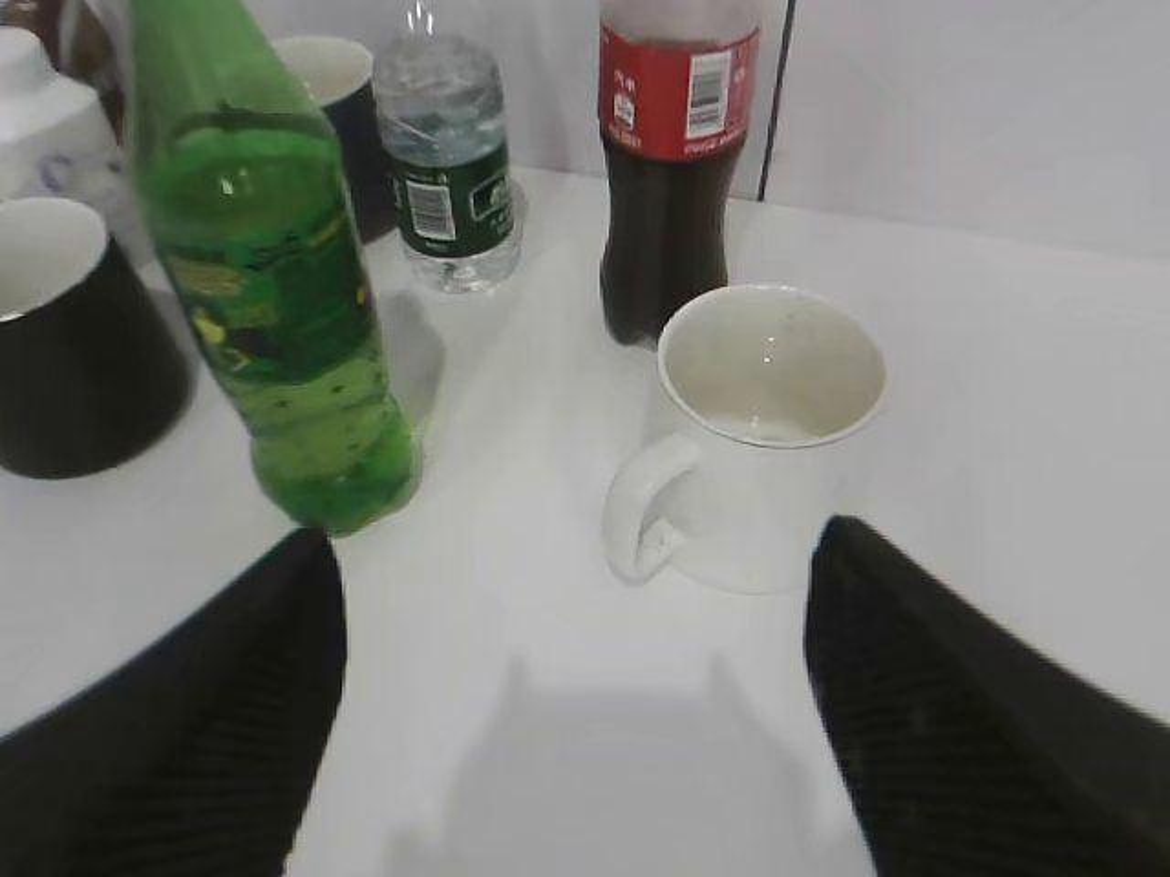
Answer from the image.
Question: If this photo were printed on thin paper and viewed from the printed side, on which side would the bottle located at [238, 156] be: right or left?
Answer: left

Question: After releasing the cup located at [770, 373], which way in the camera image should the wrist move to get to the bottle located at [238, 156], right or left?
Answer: left

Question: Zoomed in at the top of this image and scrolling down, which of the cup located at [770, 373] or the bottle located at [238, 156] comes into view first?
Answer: the bottle

